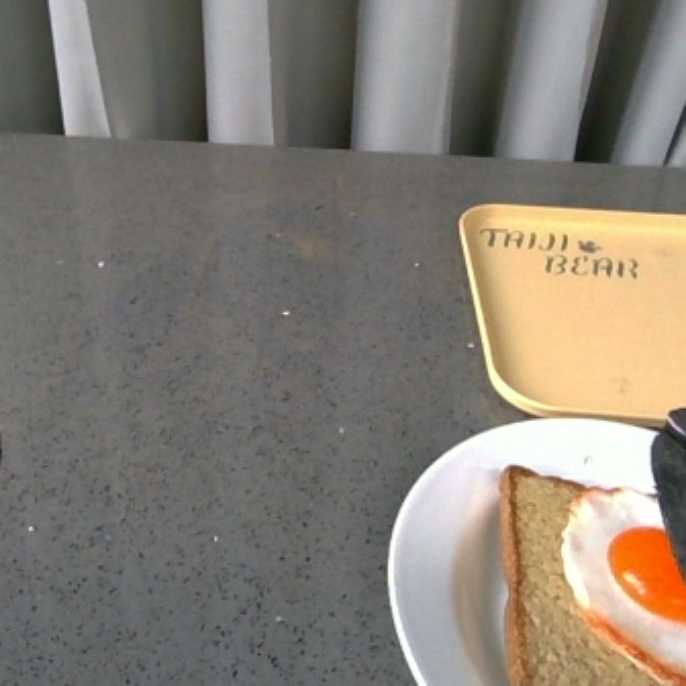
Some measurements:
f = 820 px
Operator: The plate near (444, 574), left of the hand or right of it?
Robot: right
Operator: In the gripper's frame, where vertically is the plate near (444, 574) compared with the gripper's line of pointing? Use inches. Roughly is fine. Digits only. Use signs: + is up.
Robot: -8
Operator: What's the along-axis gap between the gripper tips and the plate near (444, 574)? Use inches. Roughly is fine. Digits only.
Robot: 6
